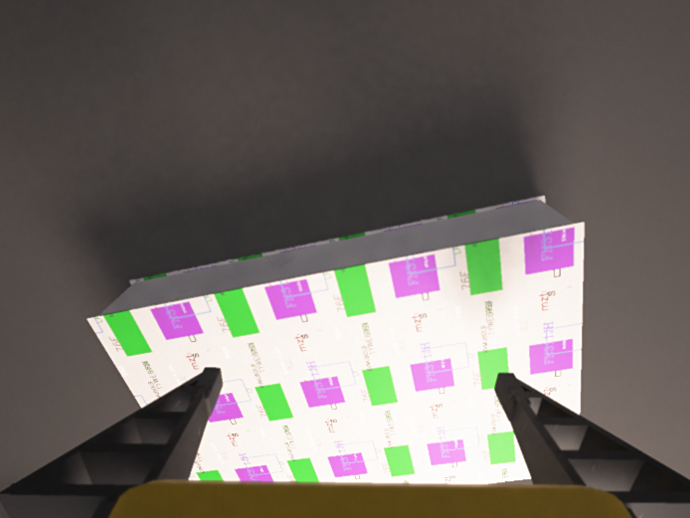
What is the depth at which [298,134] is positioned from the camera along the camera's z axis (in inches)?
6.61

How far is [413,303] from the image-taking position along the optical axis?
160 millimetres

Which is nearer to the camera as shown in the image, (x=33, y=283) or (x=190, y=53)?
(x=190, y=53)

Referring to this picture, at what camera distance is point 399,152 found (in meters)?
0.169

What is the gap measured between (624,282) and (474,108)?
0.116 meters

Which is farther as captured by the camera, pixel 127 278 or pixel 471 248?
pixel 127 278

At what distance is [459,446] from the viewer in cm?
19.5

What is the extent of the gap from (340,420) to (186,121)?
15.3 cm

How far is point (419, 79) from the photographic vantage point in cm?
15.7

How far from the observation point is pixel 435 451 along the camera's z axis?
0.646 ft

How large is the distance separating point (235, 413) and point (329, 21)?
177mm

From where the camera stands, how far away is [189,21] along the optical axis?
152mm

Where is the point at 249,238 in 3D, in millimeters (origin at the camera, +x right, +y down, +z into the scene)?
(-46, -10, 190)

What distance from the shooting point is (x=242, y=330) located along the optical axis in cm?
17.0

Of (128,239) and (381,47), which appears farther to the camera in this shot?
(128,239)

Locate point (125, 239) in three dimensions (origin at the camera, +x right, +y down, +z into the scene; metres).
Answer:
(-0.107, -0.010, 0.193)

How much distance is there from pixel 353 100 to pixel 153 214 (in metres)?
0.107
